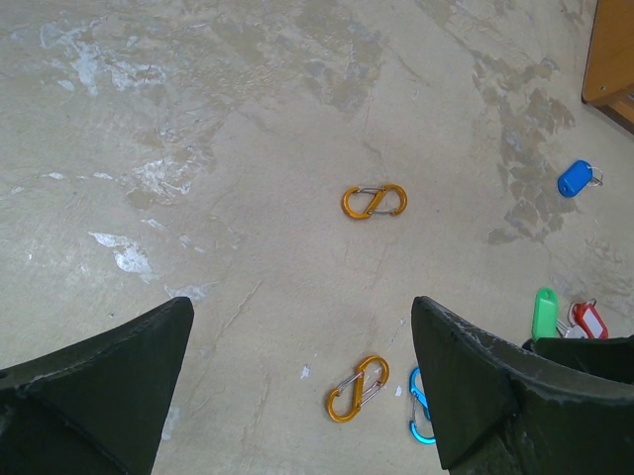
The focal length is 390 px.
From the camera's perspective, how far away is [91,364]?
82 mm

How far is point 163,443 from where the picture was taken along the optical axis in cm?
21.2

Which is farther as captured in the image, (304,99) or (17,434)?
(304,99)

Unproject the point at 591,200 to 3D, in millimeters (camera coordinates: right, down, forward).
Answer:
(260, -39, 367)

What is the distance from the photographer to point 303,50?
0.273 meters

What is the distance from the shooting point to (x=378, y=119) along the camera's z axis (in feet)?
0.948

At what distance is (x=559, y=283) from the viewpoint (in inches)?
13.29

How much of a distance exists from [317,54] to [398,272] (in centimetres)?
16.8

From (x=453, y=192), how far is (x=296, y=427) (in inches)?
8.17

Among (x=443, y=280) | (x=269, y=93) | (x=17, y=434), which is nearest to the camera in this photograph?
(x=17, y=434)

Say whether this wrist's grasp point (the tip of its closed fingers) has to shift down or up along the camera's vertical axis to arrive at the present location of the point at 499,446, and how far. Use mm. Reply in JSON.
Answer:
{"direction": "down", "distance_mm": 17}

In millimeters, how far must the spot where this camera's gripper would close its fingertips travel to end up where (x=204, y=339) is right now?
104

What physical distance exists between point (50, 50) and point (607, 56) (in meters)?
0.463

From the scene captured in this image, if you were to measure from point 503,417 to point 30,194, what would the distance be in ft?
0.778

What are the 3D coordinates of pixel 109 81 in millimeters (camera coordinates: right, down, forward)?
(-125, -93, 224)

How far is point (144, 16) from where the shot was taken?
235 millimetres

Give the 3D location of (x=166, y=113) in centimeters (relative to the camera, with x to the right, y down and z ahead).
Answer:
(-9.4, -7.8, 23.3)

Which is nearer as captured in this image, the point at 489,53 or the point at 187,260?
the point at 187,260

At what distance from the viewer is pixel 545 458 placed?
62 millimetres

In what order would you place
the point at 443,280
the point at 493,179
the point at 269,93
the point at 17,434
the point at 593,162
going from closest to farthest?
the point at 17,434 < the point at 269,93 < the point at 443,280 < the point at 493,179 < the point at 593,162

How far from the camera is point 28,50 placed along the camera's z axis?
8.28 inches

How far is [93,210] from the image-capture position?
8.37 inches

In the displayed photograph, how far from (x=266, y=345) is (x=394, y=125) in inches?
7.32

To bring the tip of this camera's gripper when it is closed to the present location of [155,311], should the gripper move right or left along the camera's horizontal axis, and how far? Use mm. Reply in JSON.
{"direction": "left", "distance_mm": 45}

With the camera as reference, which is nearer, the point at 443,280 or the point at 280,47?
the point at 280,47

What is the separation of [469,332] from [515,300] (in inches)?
9.74

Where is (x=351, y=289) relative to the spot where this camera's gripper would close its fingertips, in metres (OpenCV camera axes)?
(0.028, 0.008, 0.116)
